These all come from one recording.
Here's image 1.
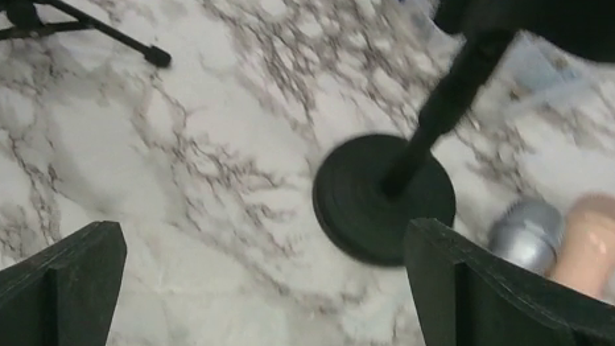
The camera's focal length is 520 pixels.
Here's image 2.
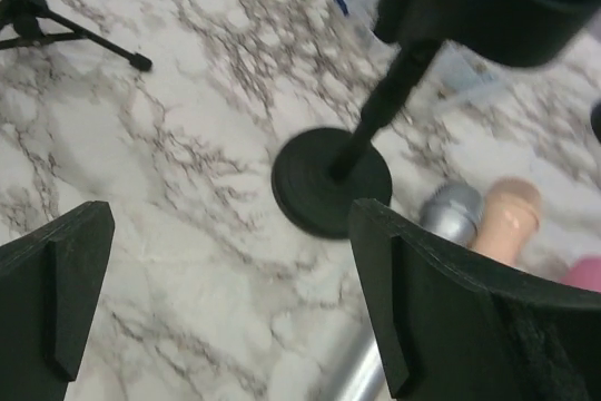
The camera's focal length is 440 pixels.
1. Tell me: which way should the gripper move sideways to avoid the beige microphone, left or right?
left
